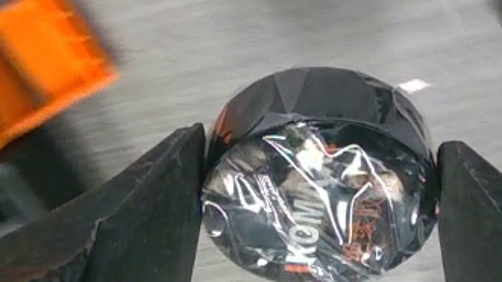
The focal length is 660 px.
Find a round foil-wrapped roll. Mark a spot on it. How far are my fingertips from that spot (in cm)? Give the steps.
Where the fingertips would meet: pixel (320, 149), depth ≈ 14.9 cm
Round foil-wrapped roll: pixel (319, 194), depth ≈ 13.5 cm
Forward = object depth - fingertip depth = 13.5 - 14.9 = -1.4 cm
Right of the fingertips ≈ 0.0 cm
Down from the fingertips ≈ 0.8 cm
Distance = √(forward² + right² + down²) = √((-1.4)² + 0.0² + 0.8²) = 1.6 cm
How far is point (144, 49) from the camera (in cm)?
22.0
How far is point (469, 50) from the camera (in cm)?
21.4
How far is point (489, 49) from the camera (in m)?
0.214
